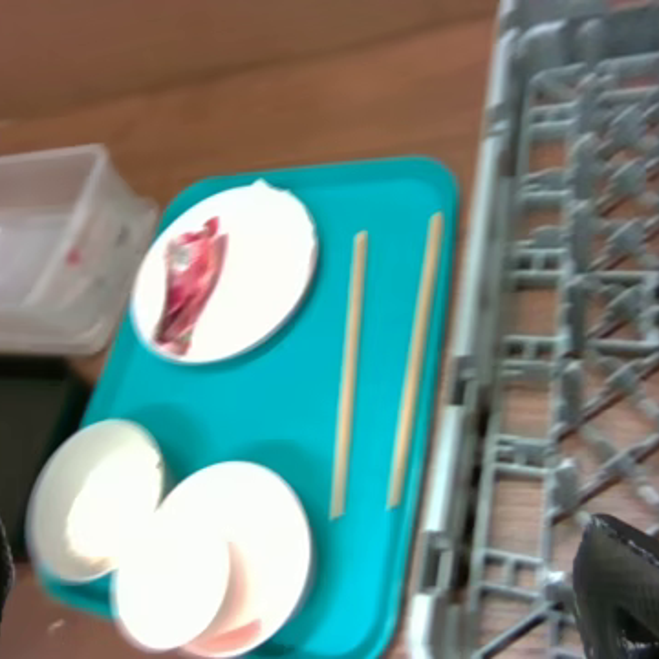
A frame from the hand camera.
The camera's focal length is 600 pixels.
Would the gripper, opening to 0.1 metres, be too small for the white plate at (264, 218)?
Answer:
Yes
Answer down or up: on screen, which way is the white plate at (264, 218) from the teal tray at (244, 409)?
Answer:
up
